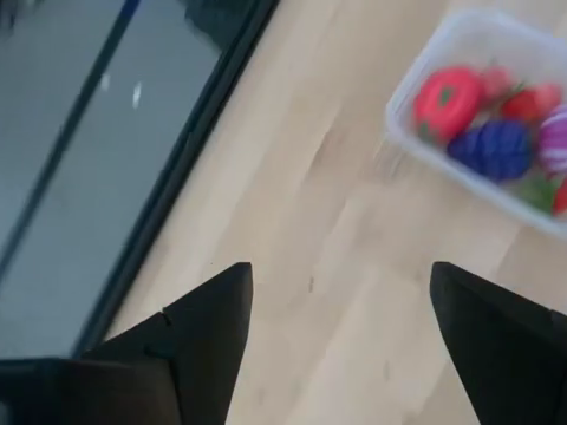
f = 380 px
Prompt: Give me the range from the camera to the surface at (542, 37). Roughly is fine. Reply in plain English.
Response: The picture puts the surface at (542, 37) at a depth of 31 centimeters.

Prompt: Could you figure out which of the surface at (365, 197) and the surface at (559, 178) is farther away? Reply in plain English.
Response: Checking the surface at (365, 197) against the surface at (559, 178), the farther from the camera turns out to be the surface at (365, 197).

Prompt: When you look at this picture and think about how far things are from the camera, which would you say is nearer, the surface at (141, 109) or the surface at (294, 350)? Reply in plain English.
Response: From the camera's viewpoint, the closer of the surface at (141, 109) and the surface at (294, 350) is the surface at (294, 350).

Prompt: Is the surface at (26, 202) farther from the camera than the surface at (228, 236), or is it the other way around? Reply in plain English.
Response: Between the surface at (26, 202) and the surface at (228, 236), the one lying at greater depth is the surface at (26, 202).

